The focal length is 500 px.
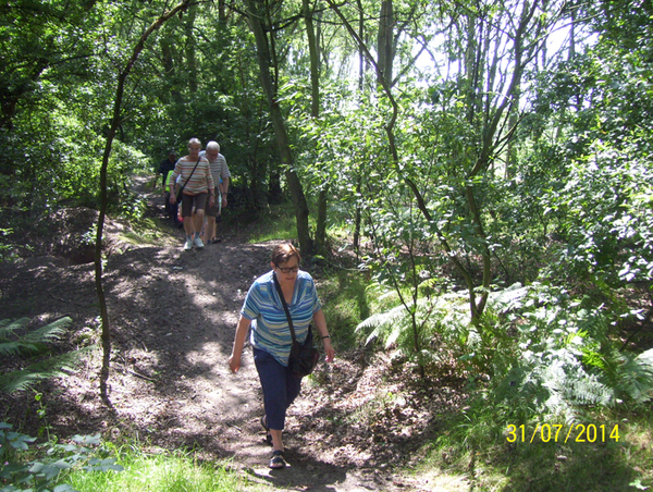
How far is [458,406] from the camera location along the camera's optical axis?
4.69 metres

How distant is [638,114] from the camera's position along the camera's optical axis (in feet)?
15.6

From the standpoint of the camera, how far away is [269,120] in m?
12.5

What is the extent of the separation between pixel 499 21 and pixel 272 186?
30.6 ft

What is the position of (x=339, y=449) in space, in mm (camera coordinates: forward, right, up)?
(4672, 116, -1882)

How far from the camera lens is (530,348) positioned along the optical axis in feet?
13.2

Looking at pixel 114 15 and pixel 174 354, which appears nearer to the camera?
pixel 174 354

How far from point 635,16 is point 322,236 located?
5.49 metres

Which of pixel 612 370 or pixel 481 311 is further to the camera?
pixel 481 311

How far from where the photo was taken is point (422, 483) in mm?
3846

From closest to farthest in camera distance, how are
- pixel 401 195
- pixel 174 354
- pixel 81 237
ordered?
1. pixel 401 195
2. pixel 174 354
3. pixel 81 237

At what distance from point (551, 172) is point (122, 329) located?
5784 millimetres

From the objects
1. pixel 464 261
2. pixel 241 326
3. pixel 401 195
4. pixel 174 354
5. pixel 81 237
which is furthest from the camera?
pixel 81 237

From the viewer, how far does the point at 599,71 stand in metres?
5.47

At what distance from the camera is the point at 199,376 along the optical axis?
19.7ft

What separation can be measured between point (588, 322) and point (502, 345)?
3.08ft

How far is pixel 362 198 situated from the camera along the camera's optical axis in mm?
5168

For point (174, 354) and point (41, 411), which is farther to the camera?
point (174, 354)

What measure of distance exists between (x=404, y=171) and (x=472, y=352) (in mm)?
1874

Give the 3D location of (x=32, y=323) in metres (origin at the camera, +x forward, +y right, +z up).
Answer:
(6.05, -3.53, -0.93)

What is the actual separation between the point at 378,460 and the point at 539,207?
4.05 metres

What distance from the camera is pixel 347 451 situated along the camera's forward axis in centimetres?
461

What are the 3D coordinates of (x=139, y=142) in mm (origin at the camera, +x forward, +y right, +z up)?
(14406, -5338, 2972)
